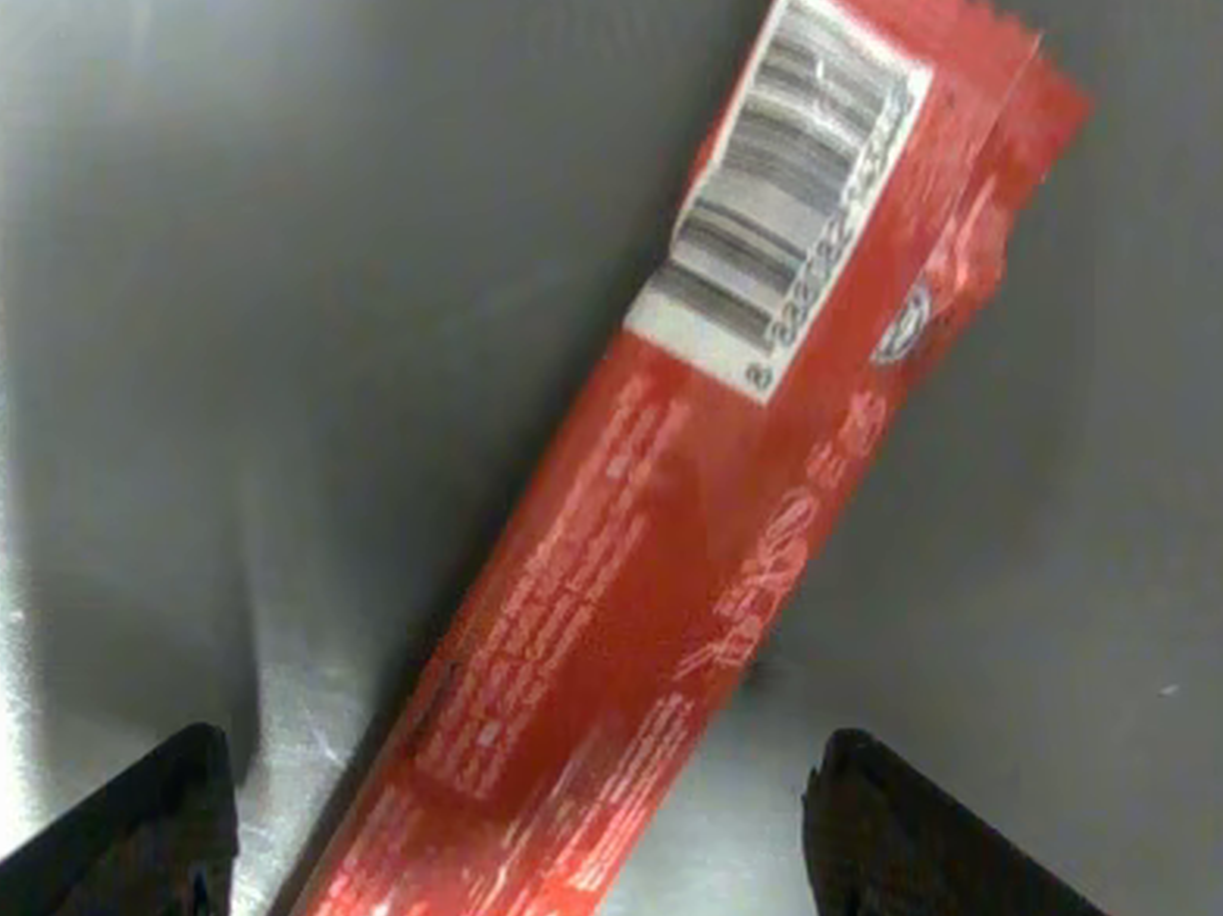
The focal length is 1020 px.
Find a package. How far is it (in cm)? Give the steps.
Location: (905, 114)
Edge pixels: (552, 445), (798, 575)
Size in pixels = √((798 - 552)² + (575 - 445)²) = 278 px
Real size ≈ 2.5 cm
Depth = focal length × real size / size in pixels = 1020 × 2.5 / 278 = 9.2 cm
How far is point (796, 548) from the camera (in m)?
0.092
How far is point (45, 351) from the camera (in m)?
0.090
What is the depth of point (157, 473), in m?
0.093
